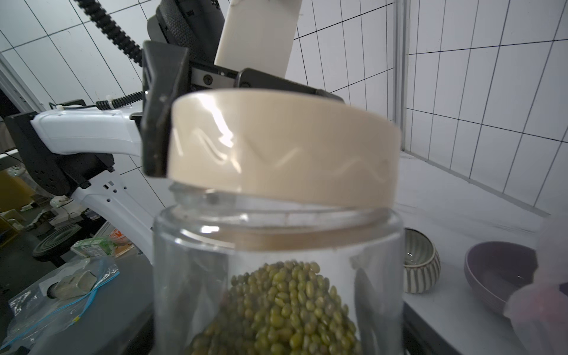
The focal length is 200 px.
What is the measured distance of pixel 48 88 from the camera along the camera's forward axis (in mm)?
502

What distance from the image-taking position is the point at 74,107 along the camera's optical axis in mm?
306

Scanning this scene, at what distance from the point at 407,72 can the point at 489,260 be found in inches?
21.68

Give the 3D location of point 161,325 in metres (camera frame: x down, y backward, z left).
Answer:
(0.047, -0.067, 0.038)

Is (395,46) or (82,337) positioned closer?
(82,337)

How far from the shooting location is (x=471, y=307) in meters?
0.33

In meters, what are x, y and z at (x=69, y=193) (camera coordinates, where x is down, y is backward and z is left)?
(0.025, -0.318, 0.331)

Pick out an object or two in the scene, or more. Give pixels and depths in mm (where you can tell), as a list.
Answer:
- purple bowl (498, 273): 336 mm
- ribbed mug (419, 261)
- clear glass jar (277, 240)

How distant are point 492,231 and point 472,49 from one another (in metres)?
0.39

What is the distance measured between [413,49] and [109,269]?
1.18 meters

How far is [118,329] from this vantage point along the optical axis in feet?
1.59

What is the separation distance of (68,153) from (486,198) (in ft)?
2.78

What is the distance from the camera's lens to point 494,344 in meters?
0.29

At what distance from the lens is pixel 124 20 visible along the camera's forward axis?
1.578 feet

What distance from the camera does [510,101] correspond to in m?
0.42

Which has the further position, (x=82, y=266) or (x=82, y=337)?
(x=82, y=266)

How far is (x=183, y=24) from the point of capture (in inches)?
6.75

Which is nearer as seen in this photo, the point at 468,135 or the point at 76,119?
the point at 76,119
